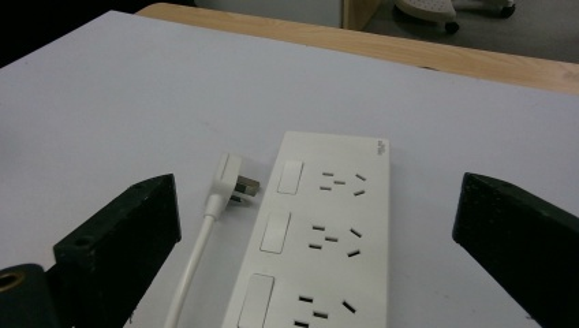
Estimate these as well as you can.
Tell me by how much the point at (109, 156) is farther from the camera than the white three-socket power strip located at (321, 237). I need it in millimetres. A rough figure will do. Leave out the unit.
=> 103
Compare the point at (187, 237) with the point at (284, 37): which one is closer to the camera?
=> point at (187, 237)
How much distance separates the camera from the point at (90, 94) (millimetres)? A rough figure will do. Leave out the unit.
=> 365
